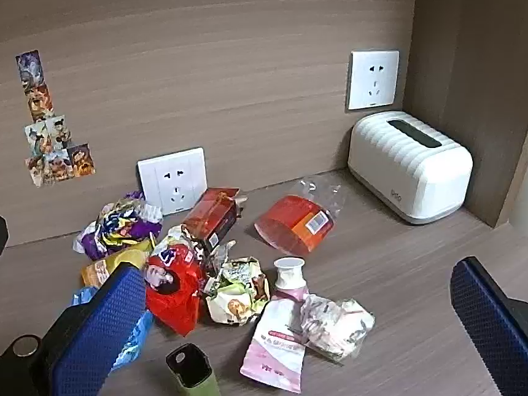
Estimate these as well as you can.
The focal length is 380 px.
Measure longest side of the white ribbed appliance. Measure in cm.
Maybe 18.9 cm.

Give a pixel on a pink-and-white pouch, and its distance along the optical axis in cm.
(277, 342), 31.0 cm

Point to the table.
(421, 250)

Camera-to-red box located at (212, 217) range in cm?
It's roughly 42.2 cm from the lens.

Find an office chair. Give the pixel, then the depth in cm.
No office chair in view, so I can't say.

